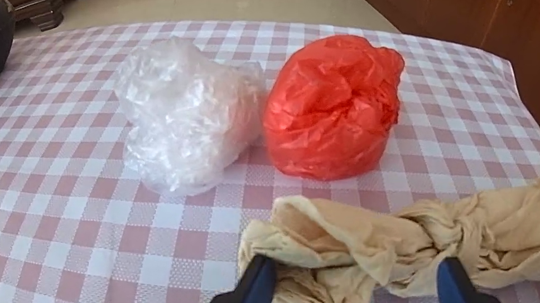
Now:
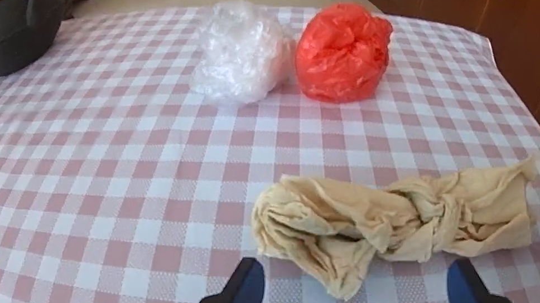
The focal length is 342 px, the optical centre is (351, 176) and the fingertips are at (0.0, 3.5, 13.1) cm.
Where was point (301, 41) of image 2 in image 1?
[270, 100]
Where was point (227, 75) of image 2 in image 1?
[160, 158]
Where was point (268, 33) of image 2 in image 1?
[212, 95]
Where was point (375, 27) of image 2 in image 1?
[382, 70]
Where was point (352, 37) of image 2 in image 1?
[348, 91]
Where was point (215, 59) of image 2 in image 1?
[143, 133]
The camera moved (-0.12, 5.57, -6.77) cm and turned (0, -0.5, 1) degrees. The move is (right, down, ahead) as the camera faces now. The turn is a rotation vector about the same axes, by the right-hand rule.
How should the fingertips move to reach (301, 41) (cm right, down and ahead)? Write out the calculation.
Match in image 1: (270, 100)
Lens distortion: too large to triangulate
Depth ≈ 20.8 cm
Right of the camera ≈ -3.3 cm
Down from the camera ≈ -8.8 cm
Offset = (right, down, depth) − fingertips = (-3.3, -8.8, 20.8) − (0.0, 3.5, 13.1) = (-3.3, -12.3, 7.7) cm
Between the fingers? no
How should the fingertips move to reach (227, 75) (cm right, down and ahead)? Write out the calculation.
Match in image 1: (160, 158)
Lens distortion: too large to triangulate
Depth ≈ 19.4 cm
Right of the camera ≈ -7.7 cm
Down from the camera ≈ -6.2 cm
Offset = (right, down, depth) − fingertips = (-7.7, -6.2, 19.4) − (0.0, 3.5, 13.1) = (-7.7, -9.7, 6.3) cm
Between the fingers? no
